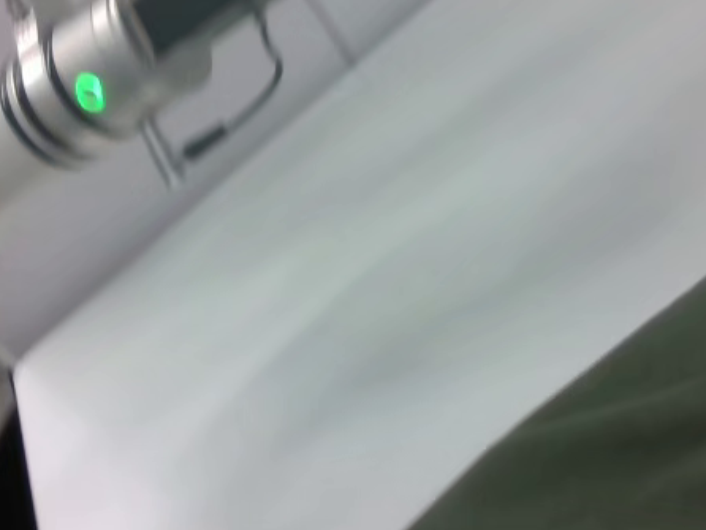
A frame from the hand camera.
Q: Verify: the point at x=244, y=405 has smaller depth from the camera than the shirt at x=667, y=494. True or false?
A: false
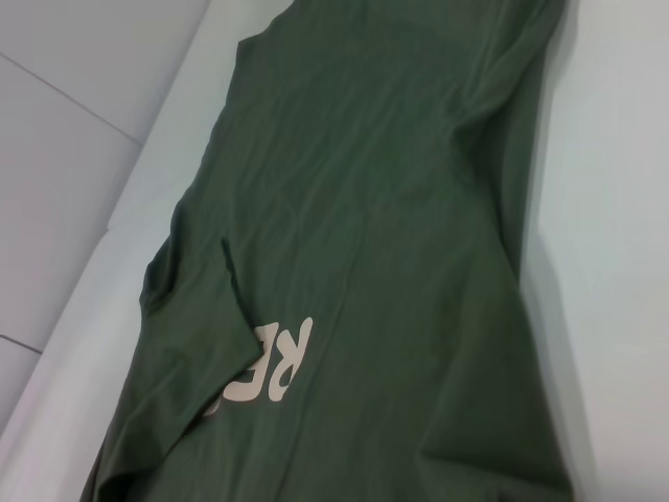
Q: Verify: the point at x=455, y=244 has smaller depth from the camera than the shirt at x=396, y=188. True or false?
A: true
